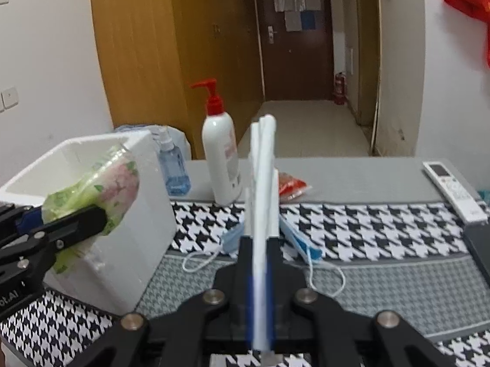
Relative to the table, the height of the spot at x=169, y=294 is 0mm.
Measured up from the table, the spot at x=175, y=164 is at 58mm.
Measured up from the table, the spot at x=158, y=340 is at 182mm.
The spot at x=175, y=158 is 68mm above the table.
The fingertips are 156mm off the table.
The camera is 252mm above the table.
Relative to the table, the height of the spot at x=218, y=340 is 181mm.
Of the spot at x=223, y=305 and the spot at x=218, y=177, the spot at x=218, y=177 is lower.
